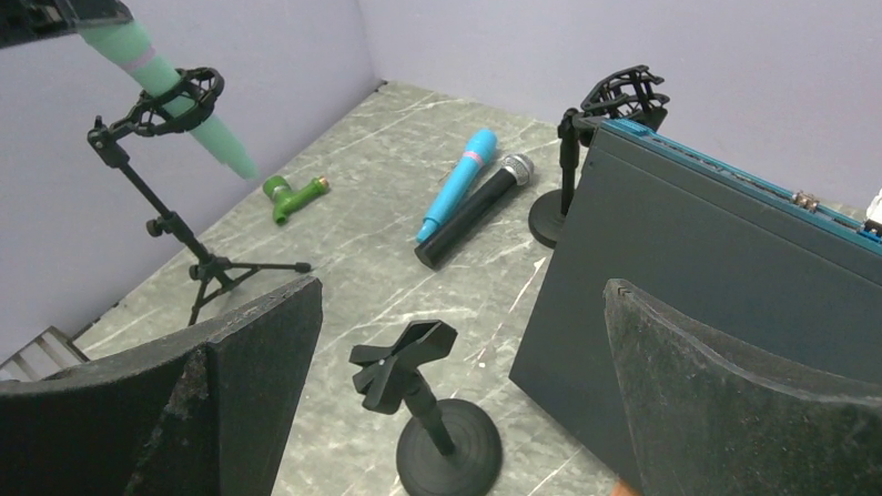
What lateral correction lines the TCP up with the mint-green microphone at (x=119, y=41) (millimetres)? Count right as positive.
-312
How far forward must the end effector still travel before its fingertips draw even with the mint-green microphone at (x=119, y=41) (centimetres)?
31.1
